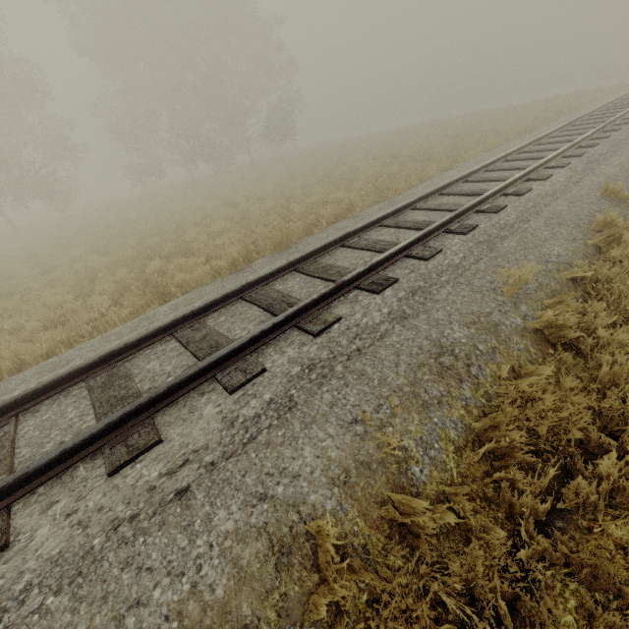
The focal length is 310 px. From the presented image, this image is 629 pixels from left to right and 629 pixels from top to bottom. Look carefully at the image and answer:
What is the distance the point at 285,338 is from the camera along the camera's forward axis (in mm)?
4070

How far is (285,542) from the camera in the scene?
7.40 ft

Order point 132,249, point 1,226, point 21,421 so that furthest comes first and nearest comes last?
point 1,226, point 132,249, point 21,421

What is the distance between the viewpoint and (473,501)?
2566 millimetres

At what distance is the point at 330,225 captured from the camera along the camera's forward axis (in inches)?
364

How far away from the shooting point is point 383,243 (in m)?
6.07

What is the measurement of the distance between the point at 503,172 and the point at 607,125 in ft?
19.4

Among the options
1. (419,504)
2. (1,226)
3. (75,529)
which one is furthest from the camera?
(1,226)

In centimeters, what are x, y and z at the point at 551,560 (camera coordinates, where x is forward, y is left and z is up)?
(221, -167, -173)

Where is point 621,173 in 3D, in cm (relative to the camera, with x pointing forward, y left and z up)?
(727, -710, 326)

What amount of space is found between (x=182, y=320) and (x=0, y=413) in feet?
7.55

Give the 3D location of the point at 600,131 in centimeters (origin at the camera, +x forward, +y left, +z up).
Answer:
(1058, -964, 617)

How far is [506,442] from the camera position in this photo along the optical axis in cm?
253

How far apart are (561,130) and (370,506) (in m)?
16.1

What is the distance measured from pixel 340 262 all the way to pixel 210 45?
1281 inches

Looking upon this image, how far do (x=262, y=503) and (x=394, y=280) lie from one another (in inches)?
134

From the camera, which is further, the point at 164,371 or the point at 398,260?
the point at 398,260

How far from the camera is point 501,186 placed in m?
7.05

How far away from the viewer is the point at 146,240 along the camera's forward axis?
40.1 ft

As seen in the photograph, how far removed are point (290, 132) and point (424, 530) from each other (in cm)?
3425

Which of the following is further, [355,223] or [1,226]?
[1,226]

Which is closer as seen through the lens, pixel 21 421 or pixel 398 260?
pixel 21 421

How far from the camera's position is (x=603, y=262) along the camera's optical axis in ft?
15.0
